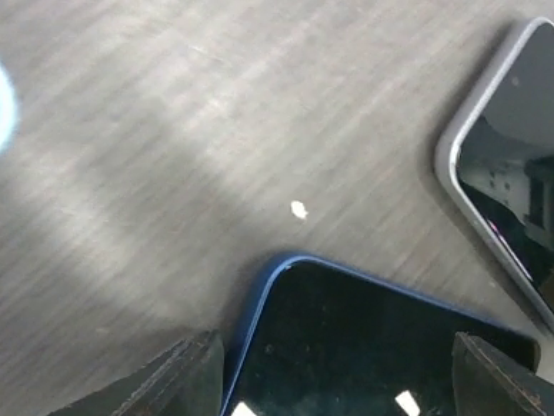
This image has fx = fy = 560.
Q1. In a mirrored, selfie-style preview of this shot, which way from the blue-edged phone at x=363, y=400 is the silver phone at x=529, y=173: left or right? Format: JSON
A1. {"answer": "left"}

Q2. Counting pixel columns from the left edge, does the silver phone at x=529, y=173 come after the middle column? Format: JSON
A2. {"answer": "yes"}

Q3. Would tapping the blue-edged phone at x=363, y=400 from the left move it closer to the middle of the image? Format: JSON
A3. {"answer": "no"}

